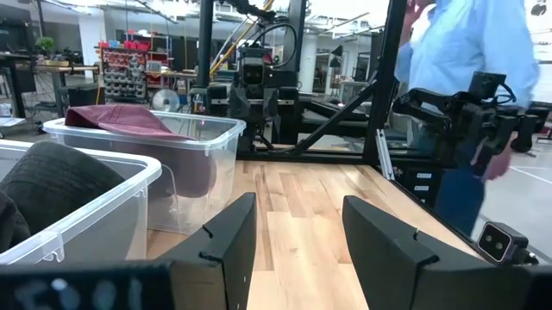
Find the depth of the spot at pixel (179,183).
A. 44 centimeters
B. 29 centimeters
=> A
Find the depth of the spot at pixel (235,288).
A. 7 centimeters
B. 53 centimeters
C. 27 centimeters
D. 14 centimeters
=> A
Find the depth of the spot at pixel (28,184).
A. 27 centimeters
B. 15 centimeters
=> A
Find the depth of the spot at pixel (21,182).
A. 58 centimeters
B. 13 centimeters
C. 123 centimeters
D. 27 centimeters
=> D
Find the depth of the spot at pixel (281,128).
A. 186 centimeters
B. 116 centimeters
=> B
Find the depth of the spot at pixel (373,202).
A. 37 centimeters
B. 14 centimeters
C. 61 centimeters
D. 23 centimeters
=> C
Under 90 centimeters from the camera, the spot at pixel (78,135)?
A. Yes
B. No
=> A
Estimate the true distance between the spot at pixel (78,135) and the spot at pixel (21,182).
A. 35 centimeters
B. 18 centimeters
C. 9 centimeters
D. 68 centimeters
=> B
